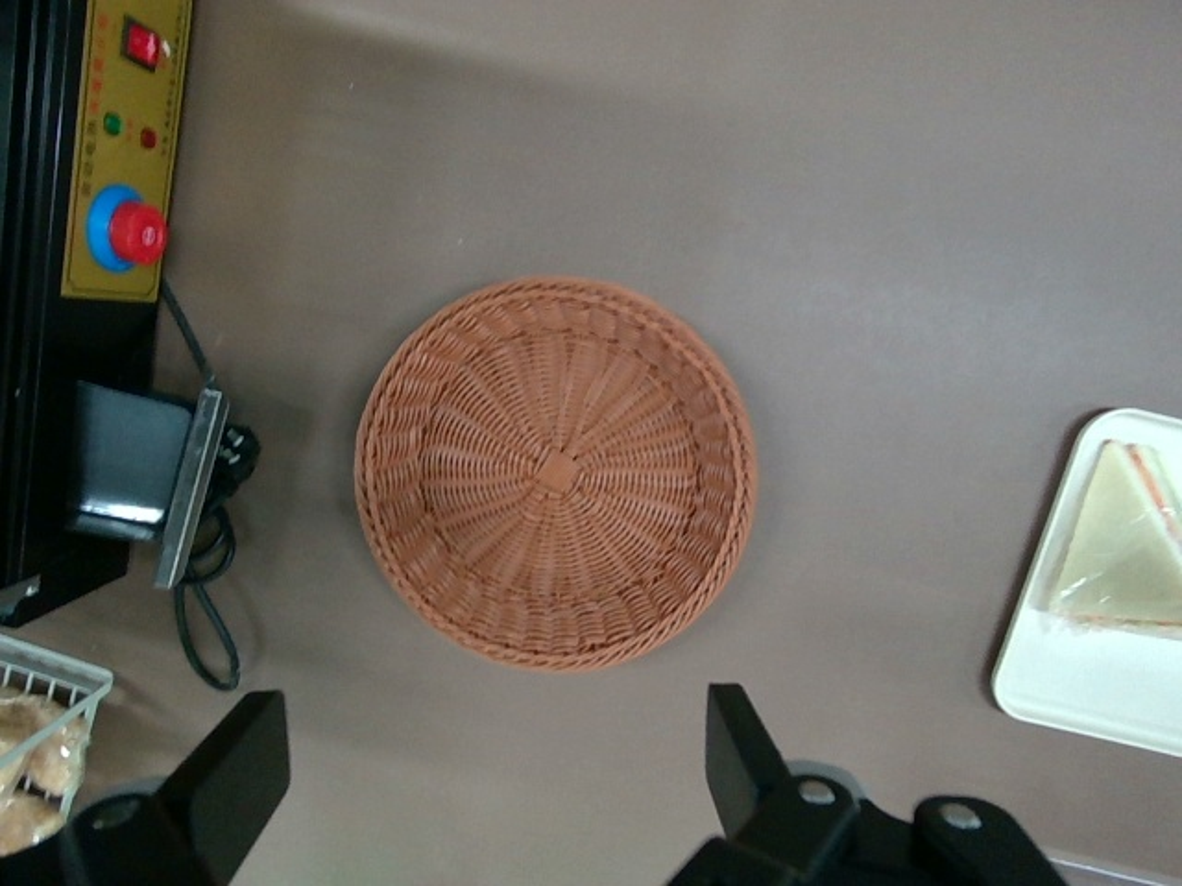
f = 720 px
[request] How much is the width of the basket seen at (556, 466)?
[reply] 290 millimetres
